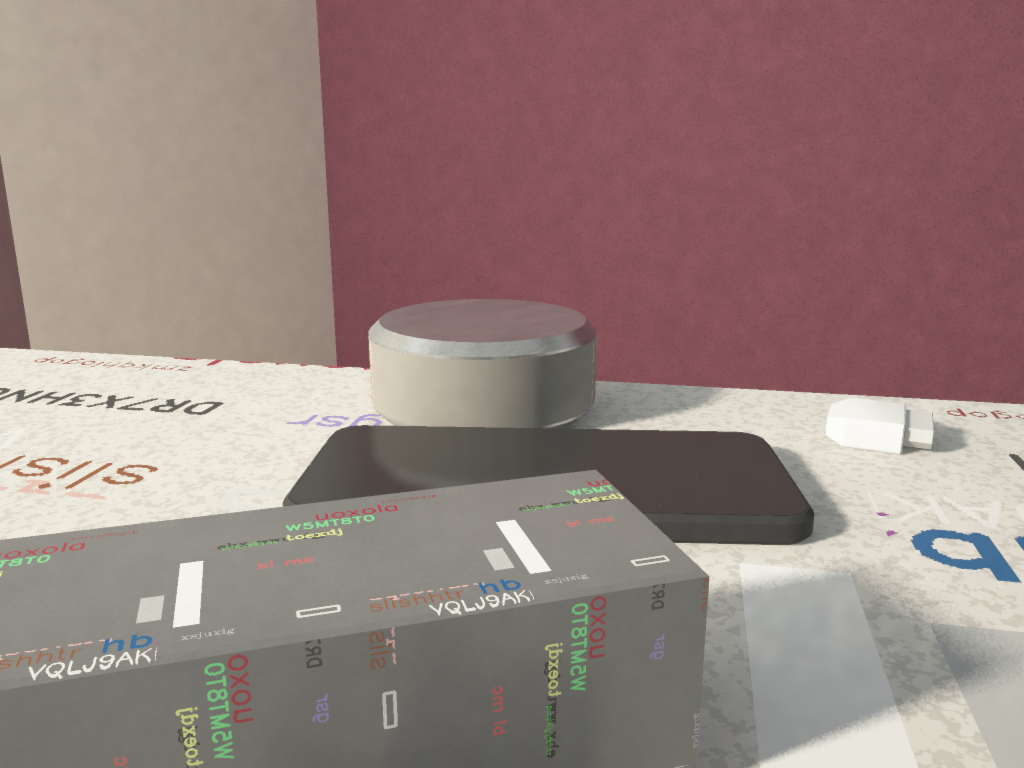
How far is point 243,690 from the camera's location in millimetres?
114

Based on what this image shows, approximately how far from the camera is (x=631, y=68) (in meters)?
2.564

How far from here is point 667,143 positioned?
2.565m

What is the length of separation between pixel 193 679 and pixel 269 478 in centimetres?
16.1

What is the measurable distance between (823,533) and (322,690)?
0.158m

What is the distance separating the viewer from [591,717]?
13.3 cm

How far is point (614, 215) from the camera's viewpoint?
8.865ft

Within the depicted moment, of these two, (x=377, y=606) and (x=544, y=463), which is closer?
(x=377, y=606)

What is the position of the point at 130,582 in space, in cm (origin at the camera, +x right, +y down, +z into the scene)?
(-5.6, 2.9, 12.8)

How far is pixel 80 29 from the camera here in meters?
2.331

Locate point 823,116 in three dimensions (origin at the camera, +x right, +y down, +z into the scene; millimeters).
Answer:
(831, -714, 2338)

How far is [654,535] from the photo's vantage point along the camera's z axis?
0.143 m

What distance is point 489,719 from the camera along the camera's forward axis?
0.417 feet

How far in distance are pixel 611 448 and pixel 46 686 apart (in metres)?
0.187

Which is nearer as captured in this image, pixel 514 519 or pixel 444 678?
pixel 444 678

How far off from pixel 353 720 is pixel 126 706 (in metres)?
0.029

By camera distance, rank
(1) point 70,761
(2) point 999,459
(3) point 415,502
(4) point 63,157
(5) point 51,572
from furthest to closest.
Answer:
(4) point 63,157, (2) point 999,459, (3) point 415,502, (5) point 51,572, (1) point 70,761
